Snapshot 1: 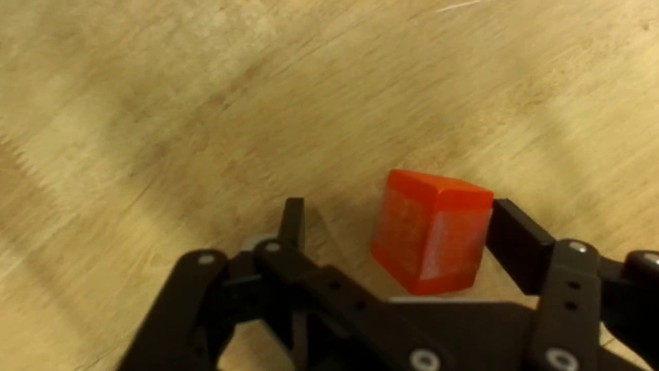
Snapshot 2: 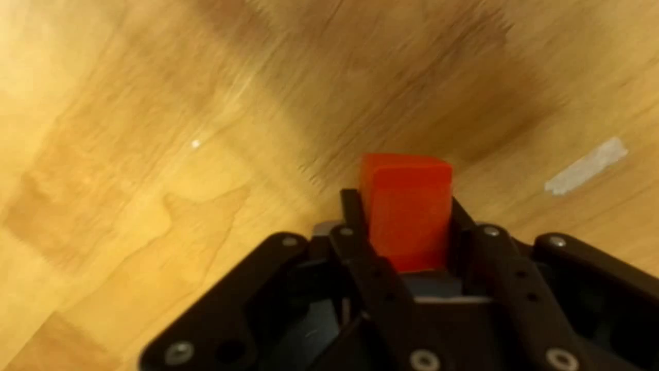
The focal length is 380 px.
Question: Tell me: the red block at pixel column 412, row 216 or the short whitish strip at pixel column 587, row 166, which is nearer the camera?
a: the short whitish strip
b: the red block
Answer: b

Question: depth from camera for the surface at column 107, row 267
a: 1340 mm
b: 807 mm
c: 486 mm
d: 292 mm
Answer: d

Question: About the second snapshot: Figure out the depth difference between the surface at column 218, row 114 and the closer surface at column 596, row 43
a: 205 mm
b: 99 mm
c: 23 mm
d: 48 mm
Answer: d

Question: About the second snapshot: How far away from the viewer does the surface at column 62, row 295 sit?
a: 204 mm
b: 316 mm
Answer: b

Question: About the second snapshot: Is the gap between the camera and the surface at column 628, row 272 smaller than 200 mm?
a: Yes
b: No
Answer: a

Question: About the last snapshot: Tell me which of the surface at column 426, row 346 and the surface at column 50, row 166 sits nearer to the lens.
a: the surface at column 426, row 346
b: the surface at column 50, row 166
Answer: a

